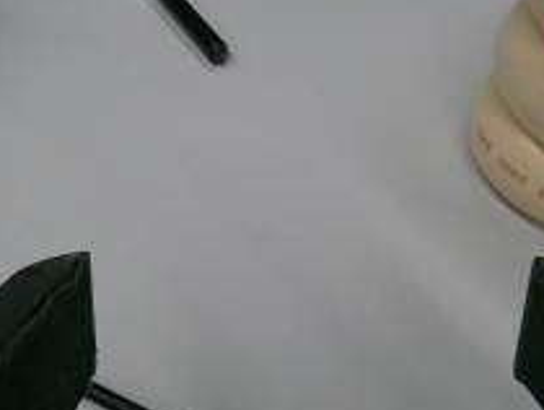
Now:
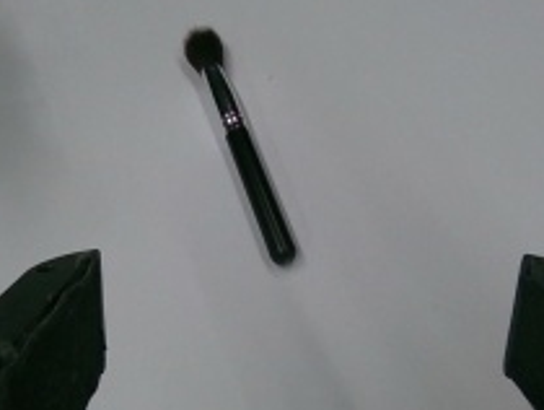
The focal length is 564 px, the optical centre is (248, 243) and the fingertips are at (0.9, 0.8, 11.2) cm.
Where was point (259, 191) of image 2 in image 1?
[188, 15]
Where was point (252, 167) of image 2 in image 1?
[180, 3]
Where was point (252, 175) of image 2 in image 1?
[181, 7]
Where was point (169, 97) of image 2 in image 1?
out of view
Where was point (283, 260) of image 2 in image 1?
[217, 56]
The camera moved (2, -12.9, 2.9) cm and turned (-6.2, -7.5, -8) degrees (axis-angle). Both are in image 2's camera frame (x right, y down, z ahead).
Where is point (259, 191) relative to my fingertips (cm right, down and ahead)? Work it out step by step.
Same point in image 1: (188, 15)
Lens distortion: small
Without the rotation = (188, 15) rotated by (6.2, 7.5, 8) degrees = (299, -60)
Disparity in y = -60 − 191 = -251 px
Pixels from centre = -60 − 243 = -303 px
Depth = (focal length × move down − pixels from centre × move ahead) / disparity = (564 × (-12.9) − (-303) × 2.9) / (-251) = (-7275.6 − (-878.7)) / (-251) = -6396.9 / (-251) = 25.5 cm
Right of the camera = (x − centre x) × depth / focal length = (259 − 248) × 25.5 / 564 = 0.5 cm
Down from the camera = (y − centre y) × depth / focal length = (191 − 243) × 25.5 / 564 = -2.4 cm
Offset = (right, down, depth) − fingertips = (0.5, -2.4, 25.5) − (0.9, 0.8, 11.2) = (-0.4, -3.2, 14.3) cm
Is that point where the fingertips would close? no
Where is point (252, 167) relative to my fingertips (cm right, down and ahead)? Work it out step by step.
Same point in image 1: (180, 3)
Lens distortion: small
Without the rotation = (180, 3) rotated by (6.2, 7.5, 8) degrees = (292, -74)
Disparity in y = -74 − 167 = -241 px
Pixels from centre = -74 − 243 = -317 px
Depth = (focal length × move down − pixels from centre × move ahead) / disparity = (564 × (-12.9) − (-317) × 2.9) / (-241) = (-7275.6 − (-919.3)) / (-241) = -6356.3 / (-241) = 26.4 cm
Right of the camera = (x − centre x) × depth / focal length = (252 − 248) × 26.4 / 564 = 0.2 cm
Down from the camera = (y − centre y) × depth / focal length = (167 − 243) × 26.4 / 564 = -3.6 cm
Offset = (right, down, depth) − fingertips = (0.2, -3.6, 26.4) − (0.9, 0.8, 11.2) = (-0.7, -4.4, 15.2) cm
Is that point where the fingertips would close? no
